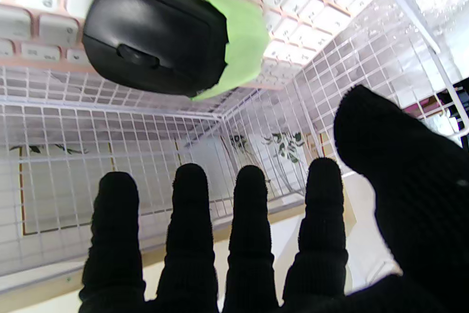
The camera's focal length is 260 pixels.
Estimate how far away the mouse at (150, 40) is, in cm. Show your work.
Actual size ≈ 6.6 cm
Endpoints: (82, 36), (225, 45)
Size in pixels = √((225 − 82)² + (45 − 36)²) = 143 px
Distance from the camera = focal length × actual size / size in pixels = 260 × 6.6 / 143 = 12.0 cm
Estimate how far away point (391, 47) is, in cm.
37.0
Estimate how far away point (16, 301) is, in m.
0.283
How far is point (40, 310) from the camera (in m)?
0.300
